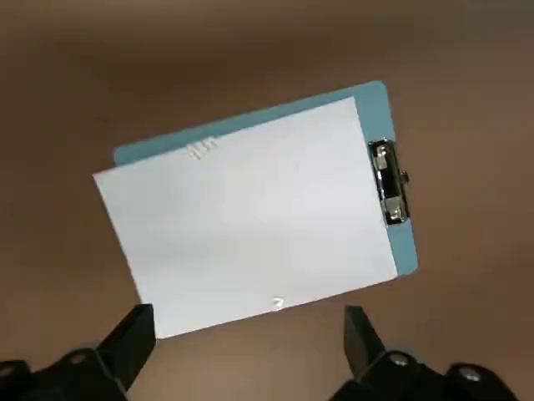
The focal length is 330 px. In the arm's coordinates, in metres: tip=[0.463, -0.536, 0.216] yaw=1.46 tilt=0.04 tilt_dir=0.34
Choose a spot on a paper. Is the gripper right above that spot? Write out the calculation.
Paper: pixel (256, 220)
Going straight down, the gripper lands at: (261, 219)
Gap right in the image: about -0.006 m
Gap up in the image: about -0.002 m
Image right, in the arm's axes = (cos(yaw), sin(yaw)) = (cos(1.46), sin(1.46)) = (0.111, 0.994)
Image up, in the arm's axes = (-sin(yaw), cos(yaw)) = (-0.994, 0.111)
Move = gap right * image right + gap up * image up = -0.006 * (0.111, 0.994) + (-0.002) * (-0.994, 0.111) = (0.001, -0.006) m
New position = tip + move = (0.463, -0.536) + (0.001, -0.006) = (0.464, -0.542) m
Length of the move = sqrt(0.001^2 + (-0.006)^2) = 0.006 m
Lined up (within 0.02 m)? 0.006 < 0.02, so yes
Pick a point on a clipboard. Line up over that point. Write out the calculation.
Clipboard: pixel (370, 95)
Going straight down, the gripper lands at: (261, 219)
Gap right in the image: about 0.118 m
Gap up in the image: about 0.135 m
Image right, in the arm's axes = (cos(yaw), sin(yaw)) = (cos(1.46), sin(1.46)) = (0.111, 0.994)
Image up, in the arm's axes = (-sin(yaw), cos(yaw)) = (-0.994, 0.111)
Move = gap right * image right + gap up * image up = 0.118 * (0.111, 0.994) + 0.135 * (-0.994, 0.111) = (-0.121, 0.132) m
New position = tip + move = (0.463, -0.536) + (-0.121, 0.132) = (0.342, -0.404) m
Length of the move = sqrt((-0.121)^2 + 0.132^2) = 0.179 m
Lined up before moving (within 0.02 m)? 0.179 >= 0.02, so no
